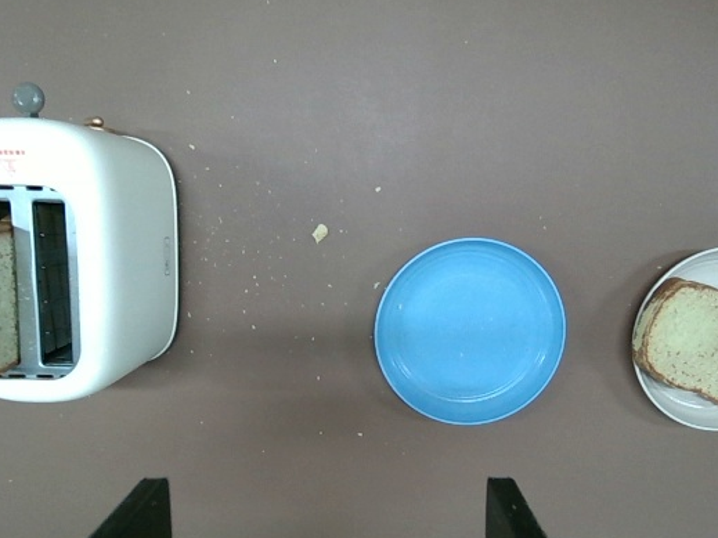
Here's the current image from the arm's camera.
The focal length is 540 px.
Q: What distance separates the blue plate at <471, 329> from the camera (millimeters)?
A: 568
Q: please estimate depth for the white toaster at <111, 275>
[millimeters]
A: 421
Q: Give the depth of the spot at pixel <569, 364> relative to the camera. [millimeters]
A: 579
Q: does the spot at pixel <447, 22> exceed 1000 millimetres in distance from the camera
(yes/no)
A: no
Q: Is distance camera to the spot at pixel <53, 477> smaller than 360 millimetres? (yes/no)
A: no
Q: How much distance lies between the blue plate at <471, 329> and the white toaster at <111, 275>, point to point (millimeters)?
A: 351
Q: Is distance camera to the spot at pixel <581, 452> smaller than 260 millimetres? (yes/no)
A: no
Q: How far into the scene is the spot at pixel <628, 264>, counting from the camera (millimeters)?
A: 567
